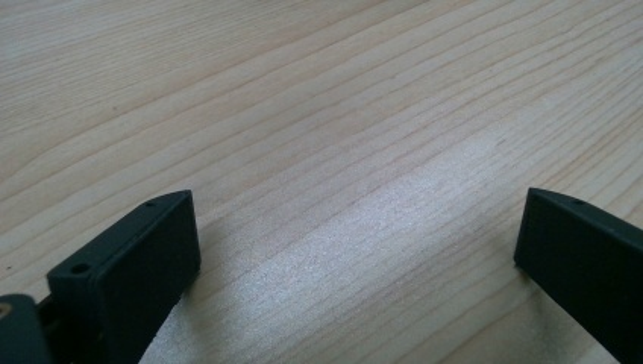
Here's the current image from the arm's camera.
Prompt: Give the depth of point (405, 43) relative to the camera.
A: 2.5 cm
B: 9.4 cm
C: 18.0 cm
D: 4.9 cm
Response: C

Prompt: I wonder if point (507, 348) is further away from the camera than the pale wooden table @ (341, 114).
A: No
B: Yes
Response: A

Prompt: Guess how far point (416, 76) is from the lens.
A: 36.6 cm
B: 17.0 cm
C: 78.7 cm
D: 7.9 cm
Response: B

Prompt: Kindly provide the distance between point (416, 76) and the pale wooden table @ (341, 114).
A: 1.1 cm
B: 2.2 cm
C: 4.6 cm
Response: C

